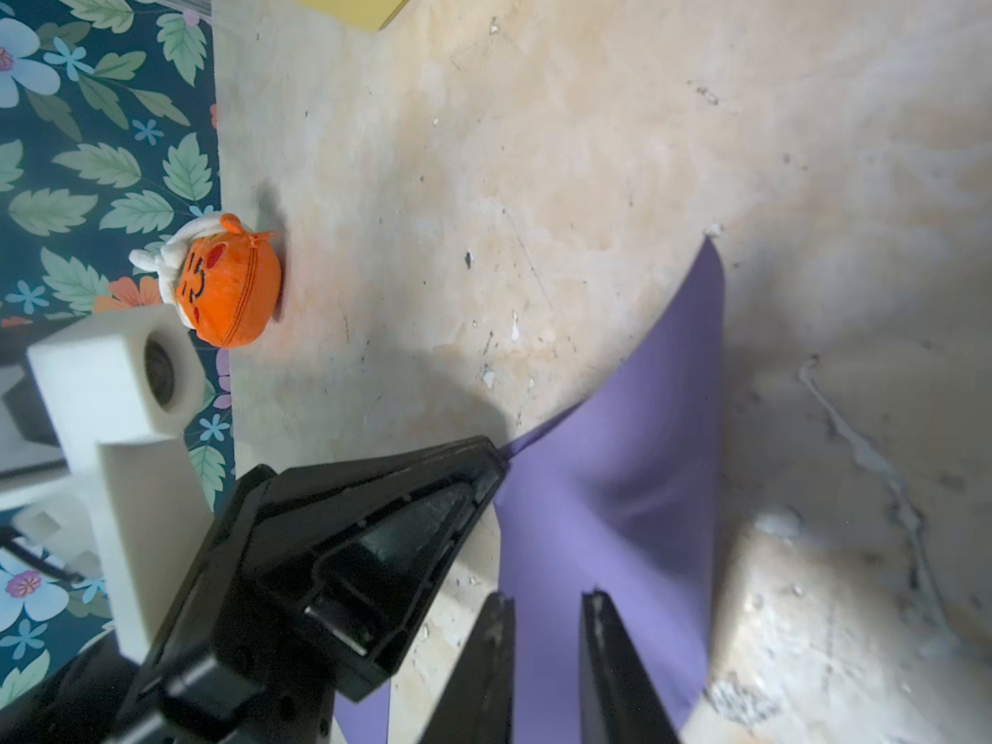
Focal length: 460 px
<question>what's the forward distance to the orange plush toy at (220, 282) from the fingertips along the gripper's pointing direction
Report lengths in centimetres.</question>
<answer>Approximately 25.6 centimetres.</answer>
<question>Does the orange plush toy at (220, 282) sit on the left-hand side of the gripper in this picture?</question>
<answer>yes</answer>
